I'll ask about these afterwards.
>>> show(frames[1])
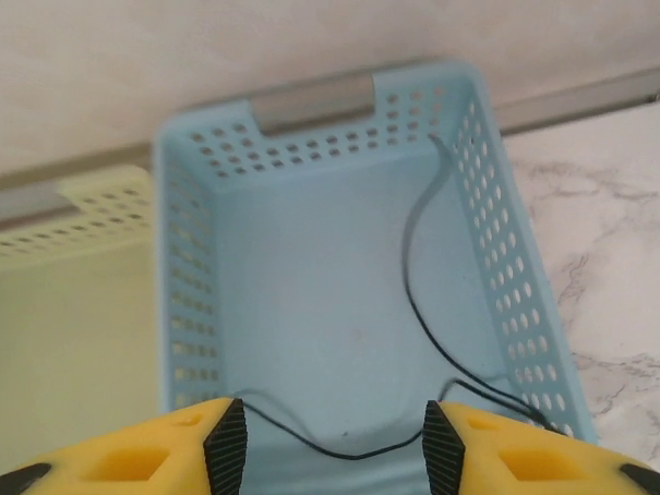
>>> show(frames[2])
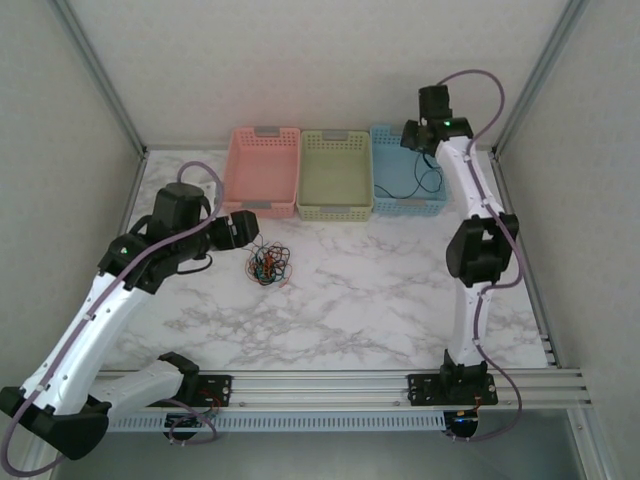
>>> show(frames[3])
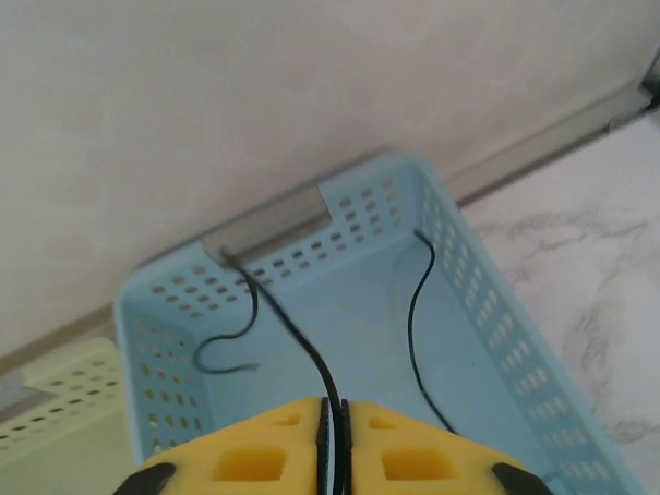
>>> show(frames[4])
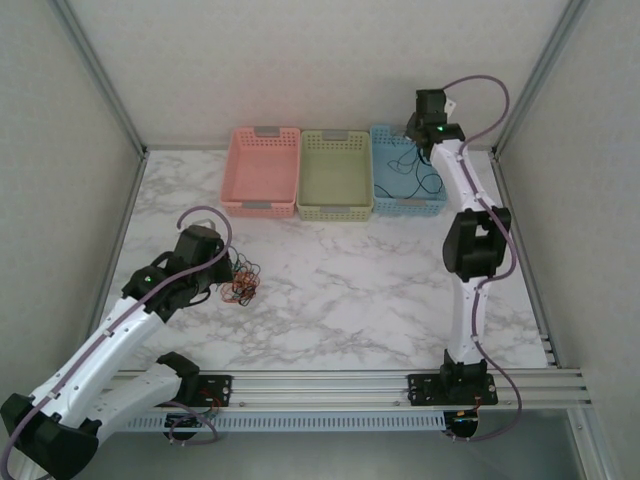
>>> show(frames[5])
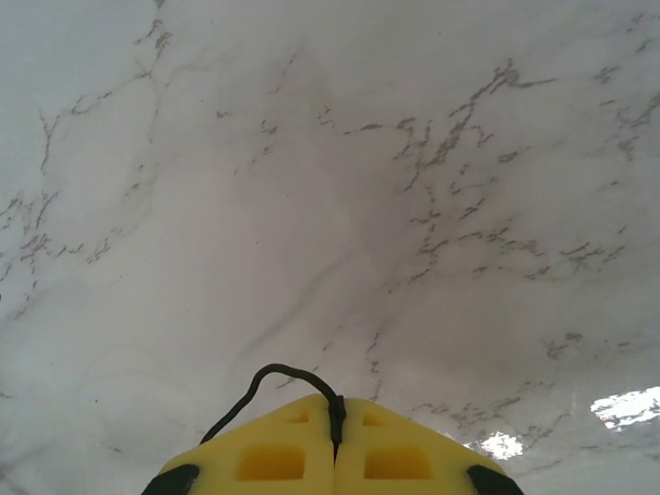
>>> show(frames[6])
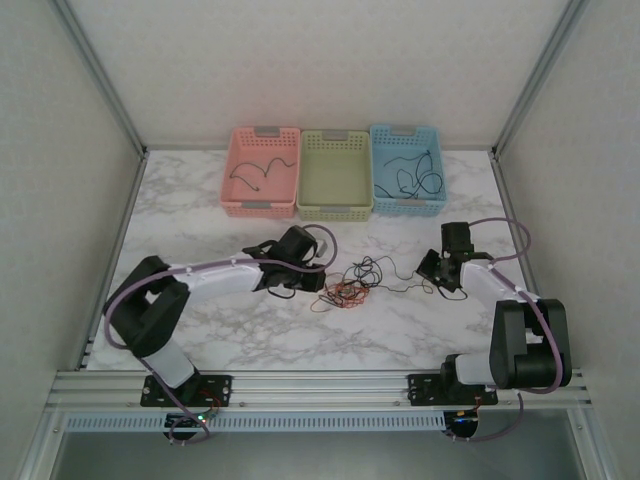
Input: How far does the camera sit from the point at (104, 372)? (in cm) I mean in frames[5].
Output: About 13.8 cm
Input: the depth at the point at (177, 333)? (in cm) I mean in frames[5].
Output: About 12.8 cm
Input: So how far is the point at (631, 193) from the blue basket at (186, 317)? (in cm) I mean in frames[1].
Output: About 32.5 cm
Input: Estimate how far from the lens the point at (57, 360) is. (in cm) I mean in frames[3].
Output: About 25.8 cm
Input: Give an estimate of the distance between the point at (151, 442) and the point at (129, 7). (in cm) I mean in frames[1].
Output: About 22.0 cm
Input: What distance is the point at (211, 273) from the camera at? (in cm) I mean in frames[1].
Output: About 31.5 cm
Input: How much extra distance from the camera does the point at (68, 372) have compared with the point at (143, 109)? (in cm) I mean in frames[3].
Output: About 6.6 cm
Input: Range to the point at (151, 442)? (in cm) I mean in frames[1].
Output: About 7.1 cm
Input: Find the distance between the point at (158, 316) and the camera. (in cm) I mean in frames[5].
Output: About 12.9 cm
